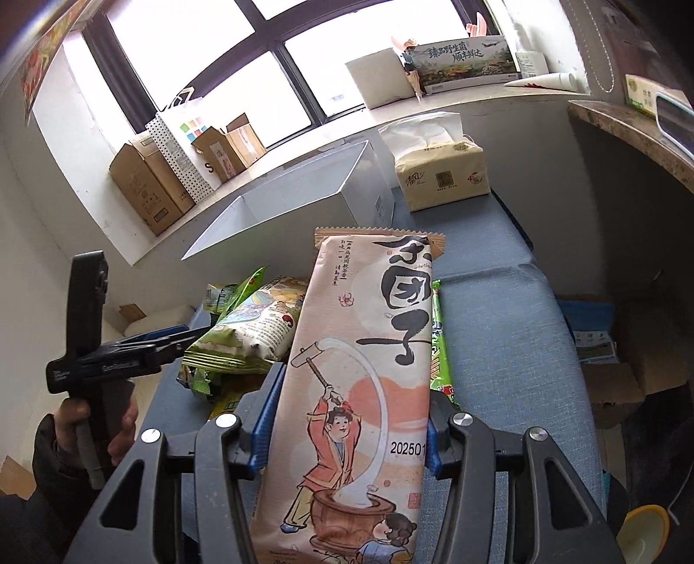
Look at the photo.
Question: Tell me the distance from the viewpoint to the spot at (433,142).
Answer: 332 mm.

Question: Estimate how far from the lens the spot at (154,188) is.
Answer: 739 mm.

Question: Tell me the distance from the viewpoint to the spot at (251,152).
Answer: 852 mm.

